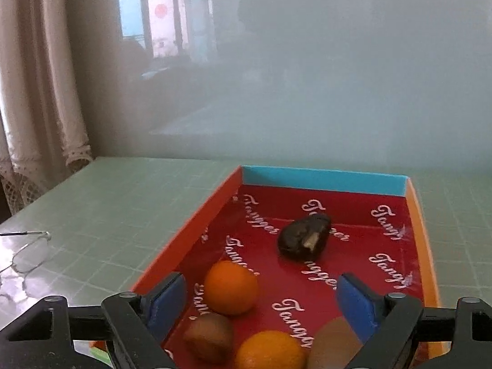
If this photo were rotated 90 degrees clockwise, would the dark fruit at (x=301, y=241) be above or below the brown fruit at (x=208, y=337)? below
Which way would a fan aimed from the brown fruit at (x=208, y=337) at the dark fruit at (x=301, y=241) push the air, right or left as seen by the camera? right
